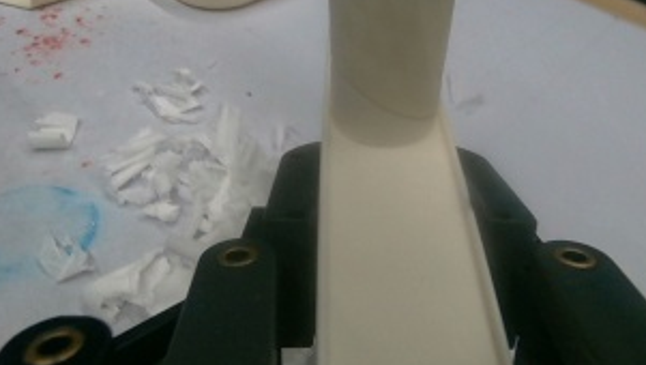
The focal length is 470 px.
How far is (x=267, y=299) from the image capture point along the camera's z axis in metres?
0.064

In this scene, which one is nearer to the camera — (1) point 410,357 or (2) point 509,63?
(1) point 410,357

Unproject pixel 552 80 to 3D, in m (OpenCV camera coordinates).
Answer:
(0.141, -0.063, 0.278)

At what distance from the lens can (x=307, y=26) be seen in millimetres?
292

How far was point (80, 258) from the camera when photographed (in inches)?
6.80

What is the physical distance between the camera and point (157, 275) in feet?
0.550

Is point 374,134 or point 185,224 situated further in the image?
point 185,224

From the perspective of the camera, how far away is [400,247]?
79mm

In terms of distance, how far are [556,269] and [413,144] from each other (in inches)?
1.58

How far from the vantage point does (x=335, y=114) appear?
105mm

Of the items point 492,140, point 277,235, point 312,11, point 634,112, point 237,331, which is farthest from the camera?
point 312,11

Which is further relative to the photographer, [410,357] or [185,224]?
[185,224]

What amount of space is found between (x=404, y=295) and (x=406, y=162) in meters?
0.031

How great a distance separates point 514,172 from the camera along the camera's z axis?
0.725 ft

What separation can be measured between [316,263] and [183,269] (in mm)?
105

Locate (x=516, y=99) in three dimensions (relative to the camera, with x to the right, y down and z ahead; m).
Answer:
(0.111, -0.047, 0.261)

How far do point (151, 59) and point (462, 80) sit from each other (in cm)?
17.6

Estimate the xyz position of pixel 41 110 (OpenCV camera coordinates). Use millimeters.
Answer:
(-131, -34, 222)

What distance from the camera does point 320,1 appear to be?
0.314m

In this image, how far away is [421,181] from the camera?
0.297ft

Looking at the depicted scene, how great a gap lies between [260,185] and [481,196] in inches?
5.00

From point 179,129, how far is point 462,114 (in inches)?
5.73

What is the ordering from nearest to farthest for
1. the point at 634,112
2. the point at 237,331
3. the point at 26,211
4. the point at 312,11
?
1. the point at 237,331
2. the point at 26,211
3. the point at 634,112
4. the point at 312,11
